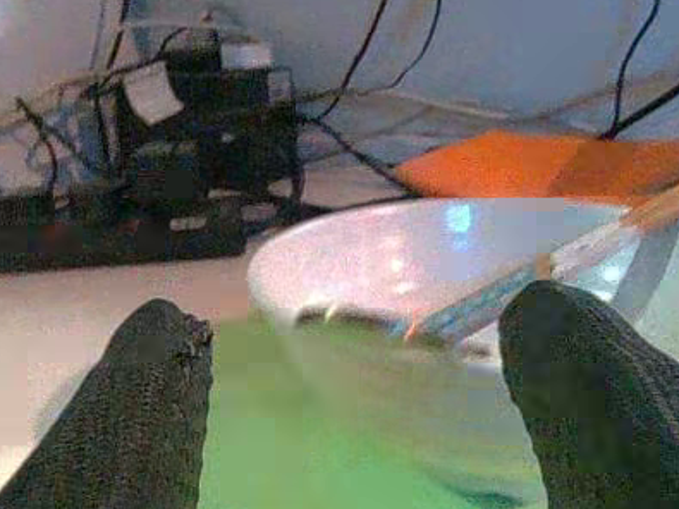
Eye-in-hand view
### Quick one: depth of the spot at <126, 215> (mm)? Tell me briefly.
I'd estimate 467 mm.

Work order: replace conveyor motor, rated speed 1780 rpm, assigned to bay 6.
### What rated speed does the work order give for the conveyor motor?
The rated speed is 1780 rpm.

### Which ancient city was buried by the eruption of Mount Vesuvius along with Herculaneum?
Pompeii

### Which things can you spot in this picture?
A bowl, black cables, plugs, a power strip, an orange object, gripper fingers

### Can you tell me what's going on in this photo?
Two dark gripper fingers reach toward a white bowl on a pale surface, with a tangle of black plugs and cables and a flat orange object behind it.

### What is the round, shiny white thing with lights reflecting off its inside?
It looks like a white bowl.

